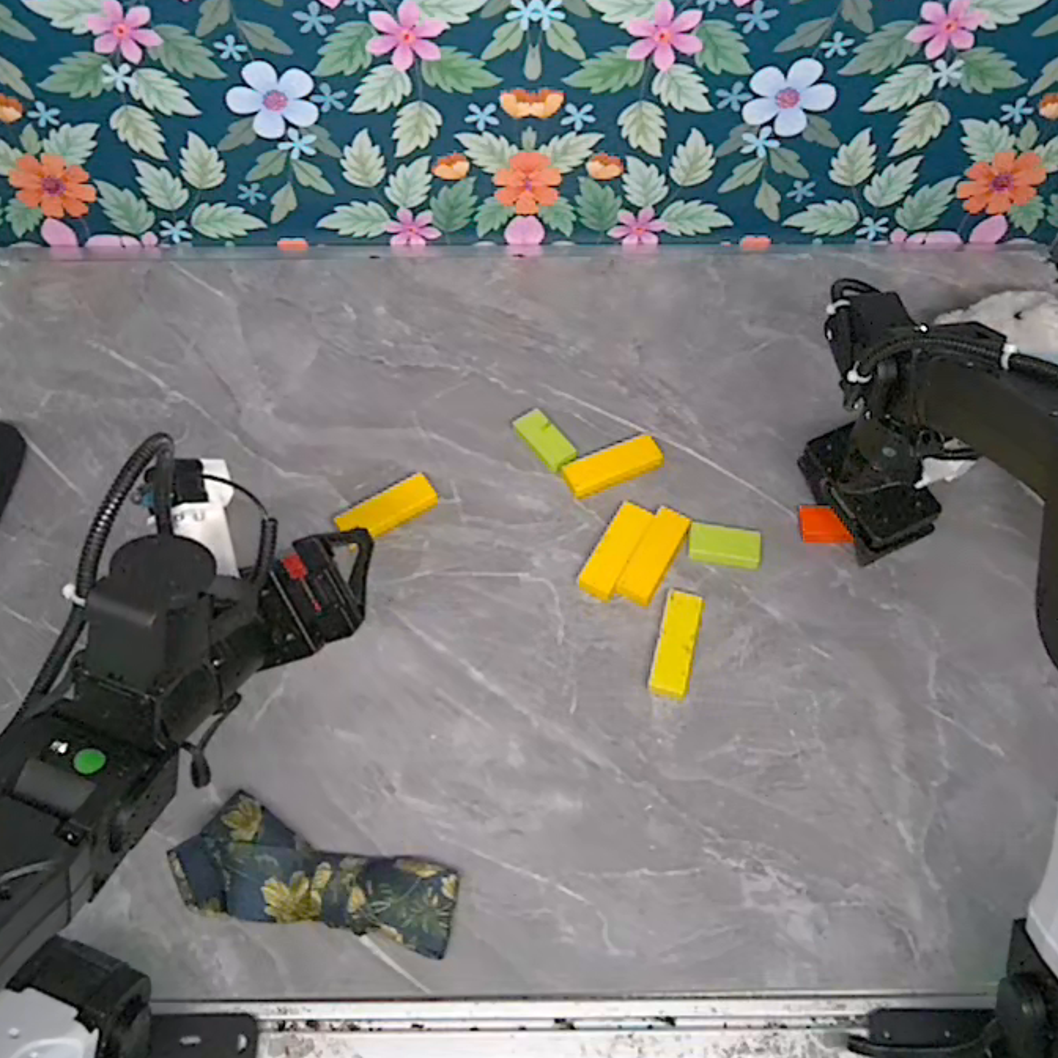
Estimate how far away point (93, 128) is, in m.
1.142
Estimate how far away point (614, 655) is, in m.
0.946
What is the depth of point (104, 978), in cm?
67.2
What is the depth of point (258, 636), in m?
0.710
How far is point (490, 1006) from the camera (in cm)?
78.2
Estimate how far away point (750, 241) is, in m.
1.261
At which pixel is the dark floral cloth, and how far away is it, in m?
(246, 860), 0.807 m
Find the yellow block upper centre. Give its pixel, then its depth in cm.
(633, 458), 105.6 cm
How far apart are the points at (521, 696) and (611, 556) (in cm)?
14.4
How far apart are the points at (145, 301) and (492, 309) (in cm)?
35.7
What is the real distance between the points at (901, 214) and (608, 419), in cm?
42.2
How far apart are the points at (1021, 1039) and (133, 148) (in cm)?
102.1
